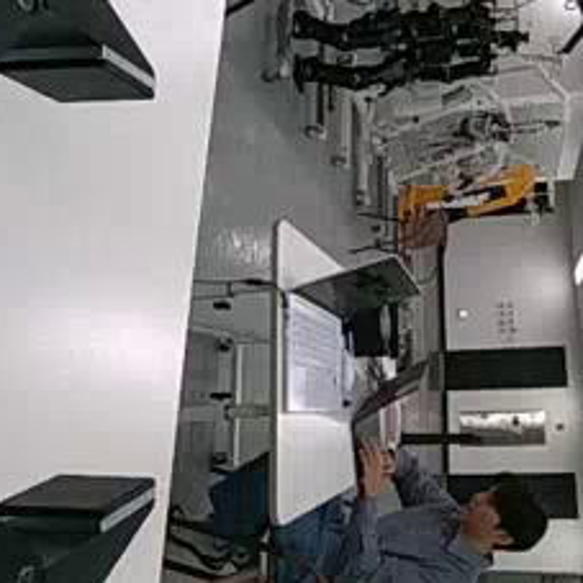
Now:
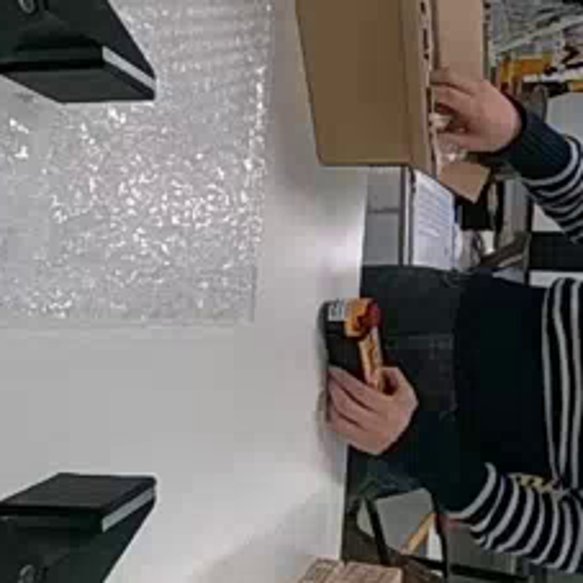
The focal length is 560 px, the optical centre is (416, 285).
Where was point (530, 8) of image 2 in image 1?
[424, 142]
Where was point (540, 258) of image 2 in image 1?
[458, 377]
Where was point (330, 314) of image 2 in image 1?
hidden
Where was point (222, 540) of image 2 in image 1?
out of view
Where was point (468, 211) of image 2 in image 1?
[361, 336]
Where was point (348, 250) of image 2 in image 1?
[151, 400]
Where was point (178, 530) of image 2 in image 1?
out of view
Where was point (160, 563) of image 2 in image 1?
out of view
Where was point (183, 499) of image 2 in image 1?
out of view
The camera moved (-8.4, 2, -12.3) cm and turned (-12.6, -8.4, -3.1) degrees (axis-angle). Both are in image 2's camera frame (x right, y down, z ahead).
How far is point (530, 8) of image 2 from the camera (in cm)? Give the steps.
Same point in image 1: (424, 142)
Lens distortion: small
Corrected for the turn = (424, 142) rotated by (12.6, 8.4, 3.1) degrees = (524, 0)
Shift in y = 0 - 8 = -8 px, too small to triangulate
Depth ≈ 476.3 cm
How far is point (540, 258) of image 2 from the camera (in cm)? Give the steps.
Same point in image 1: (458, 377)
Lens distortion: small
Corrected for the turn = (458, 377) rotated by (12.6, 8.4, 3.1) degrees = (540, 258)
Shift in x = 540 - 540 = 0 px, too small to triangulate
Depth ≈ 795.1 cm
